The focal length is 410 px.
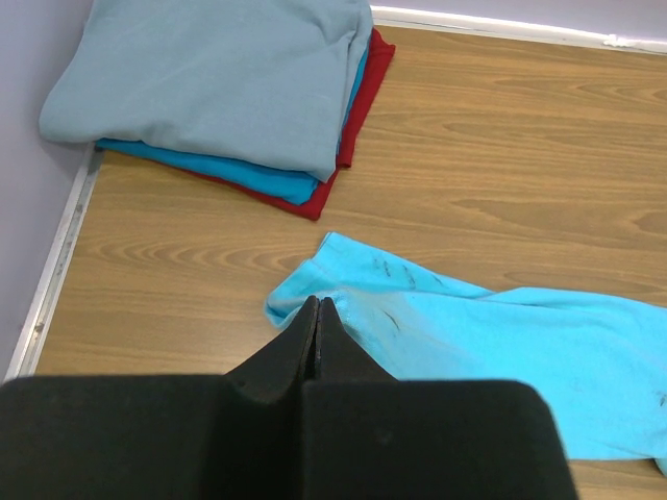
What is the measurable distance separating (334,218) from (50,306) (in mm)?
274

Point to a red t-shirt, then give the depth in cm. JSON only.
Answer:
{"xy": [360, 115], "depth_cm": 43.3}

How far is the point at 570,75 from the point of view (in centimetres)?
47.7

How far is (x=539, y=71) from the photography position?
0.477m

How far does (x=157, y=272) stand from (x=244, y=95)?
0.181 meters

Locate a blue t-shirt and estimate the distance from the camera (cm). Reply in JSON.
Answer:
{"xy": [261, 177], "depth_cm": 37.8}

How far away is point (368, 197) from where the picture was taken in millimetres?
410

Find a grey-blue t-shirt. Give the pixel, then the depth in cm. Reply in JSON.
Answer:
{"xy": [219, 73], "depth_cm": 37.7}

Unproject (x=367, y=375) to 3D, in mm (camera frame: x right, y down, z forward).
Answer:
(6, 23, 79)

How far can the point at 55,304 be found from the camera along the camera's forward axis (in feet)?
1.191

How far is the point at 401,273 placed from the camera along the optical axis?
37.2 centimetres

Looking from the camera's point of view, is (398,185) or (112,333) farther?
(398,185)

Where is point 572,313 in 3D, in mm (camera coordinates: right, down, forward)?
(210, 51, 359)

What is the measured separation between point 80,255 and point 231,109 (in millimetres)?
195

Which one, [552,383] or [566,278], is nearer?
[552,383]

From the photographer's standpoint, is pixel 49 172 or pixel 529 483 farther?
pixel 49 172

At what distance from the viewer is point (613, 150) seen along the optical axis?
44.3 cm

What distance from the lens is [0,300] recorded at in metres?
0.353

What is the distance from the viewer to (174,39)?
15.27 inches

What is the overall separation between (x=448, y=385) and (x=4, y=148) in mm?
442
